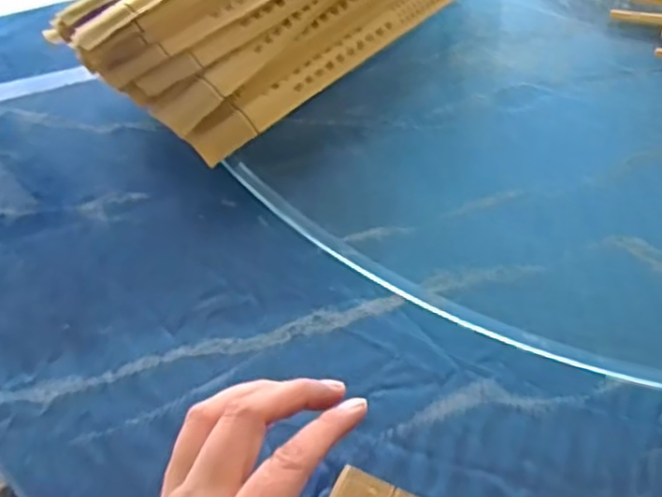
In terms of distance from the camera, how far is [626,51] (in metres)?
0.452

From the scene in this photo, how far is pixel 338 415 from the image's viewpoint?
0.976ft

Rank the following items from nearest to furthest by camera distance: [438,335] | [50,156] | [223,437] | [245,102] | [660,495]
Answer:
[223,437], [660,495], [438,335], [245,102], [50,156]

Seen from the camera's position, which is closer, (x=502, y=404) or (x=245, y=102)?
(x=502, y=404)

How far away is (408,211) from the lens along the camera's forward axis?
44.0cm

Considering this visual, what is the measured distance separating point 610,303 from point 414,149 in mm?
162

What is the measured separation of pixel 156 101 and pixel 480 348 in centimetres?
24.2

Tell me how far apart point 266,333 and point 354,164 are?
121 millimetres

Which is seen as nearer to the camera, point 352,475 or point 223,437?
point 223,437

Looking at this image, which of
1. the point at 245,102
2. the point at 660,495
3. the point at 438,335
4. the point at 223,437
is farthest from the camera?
the point at 245,102

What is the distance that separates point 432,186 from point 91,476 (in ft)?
0.838

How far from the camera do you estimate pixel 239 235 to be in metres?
0.457

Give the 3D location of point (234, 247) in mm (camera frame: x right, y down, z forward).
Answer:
(-58, -1, 453)

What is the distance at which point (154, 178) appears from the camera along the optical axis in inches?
19.50

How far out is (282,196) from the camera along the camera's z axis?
43.9 cm

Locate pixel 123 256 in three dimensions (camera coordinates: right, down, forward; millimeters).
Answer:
(-125, 4, 457)

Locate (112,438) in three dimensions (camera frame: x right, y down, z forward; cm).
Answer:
(-11.5, 10.3, 40.1)

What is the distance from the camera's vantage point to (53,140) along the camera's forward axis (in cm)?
51.5

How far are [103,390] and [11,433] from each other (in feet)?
0.164

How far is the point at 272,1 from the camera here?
0.451 metres

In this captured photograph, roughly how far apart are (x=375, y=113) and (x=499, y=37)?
4.29 inches

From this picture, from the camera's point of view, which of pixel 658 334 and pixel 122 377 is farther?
pixel 122 377

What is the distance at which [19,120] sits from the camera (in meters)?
0.523
